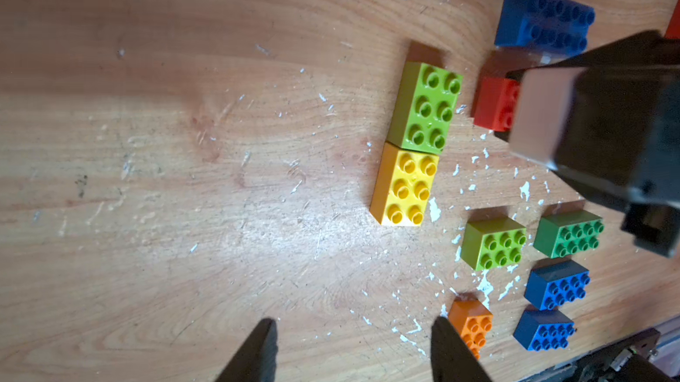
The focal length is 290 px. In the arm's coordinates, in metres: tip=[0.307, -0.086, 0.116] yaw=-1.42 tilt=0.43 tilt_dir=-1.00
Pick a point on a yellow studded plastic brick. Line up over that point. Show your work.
Yellow studded plastic brick: pixel (408, 169)
Spot straight below the gripper: (290, 206)
Gap right in the picture: about 0.071 m
Gap up in the picture: about 0.022 m
Picture right, in the arm's axes = (cos(yaw), sin(yaw)) = (cos(-1.42), sin(-1.42)) = (0.150, -0.989)
Picture up, in the arm's axes = (-sin(yaw), cos(yaw)) = (0.989, 0.150)
Move = gap right * picture right + gap up * picture up = 0.071 * (0.150, -0.989) + 0.022 * (0.989, 0.150) = (0.032, -0.067) m
New position = tip + move = (0.307, -0.086) + (0.032, -0.067) = (0.339, -0.153) m
Distance to move = sqrt(0.032^2 + (-0.067)^2) = 0.074 m
Already lined up (within 0.02 m)? 0.074 >= 0.02, so no
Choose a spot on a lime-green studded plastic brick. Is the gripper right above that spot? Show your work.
Lime-green studded plastic brick: pixel (425, 102)
Spot straight below the gripper: (290, 206)
Gap right in the picture: about 0.079 m
Gap up in the picture: about 0.060 m
Picture right, in the arm's axes = (cos(yaw), sin(yaw)) = (cos(-1.42), sin(-1.42)) = (0.150, -0.989)
Picture up, in the arm's axes = (-sin(yaw), cos(yaw)) = (0.989, 0.150)
Move = gap right * picture right + gap up * picture up = 0.079 * (0.150, -0.989) + 0.060 * (0.989, 0.150) = (0.071, -0.069) m
New position = tip + move = (0.307, -0.086) + (0.071, -0.069) = (0.378, -0.155) m
Distance to move = sqrt(0.071^2 + (-0.069)^2) = 0.099 m
Lined up (within 0.02 m)? 0.099 >= 0.02, so no
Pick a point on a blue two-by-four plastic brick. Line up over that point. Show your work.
Blue two-by-four plastic brick: pixel (545, 21)
Spot straight below the gripper: (290, 206)
Gap right in the picture: about 0.168 m
Gap up in the picture: about 0.105 m
Picture right, in the arm's axes = (cos(yaw), sin(yaw)) = (cos(-1.42), sin(-1.42)) = (0.150, -0.989)
Picture up, in the arm's axes = (-sin(yaw), cos(yaw)) = (0.989, 0.150)
Move = gap right * picture right + gap up * picture up = 0.168 * (0.150, -0.989) + 0.105 * (0.989, 0.150) = (0.129, -0.150) m
New position = tip + move = (0.307, -0.086) + (0.129, -0.150) = (0.436, -0.236) m
Distance to move = sqrt(0.129^2 + (-0.150)^2) = 0.198 m
Already lined up (within 0.02 m)? 0.198 >= 0.02, so no
